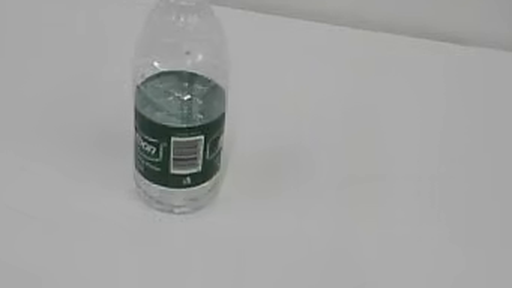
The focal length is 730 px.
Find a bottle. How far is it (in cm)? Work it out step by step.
Position in the image: (180, 66)
Edges: (134, 84), (227, 84)
Span in the image = 227 - 134 = 93 px
Real span ≈ 5.7 cm
Distance = focal length × real span / span in the image = 730 × 5.7 / 93 = 44.7 cm
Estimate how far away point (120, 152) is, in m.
0.547
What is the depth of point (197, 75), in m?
0.440
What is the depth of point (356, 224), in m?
0.523
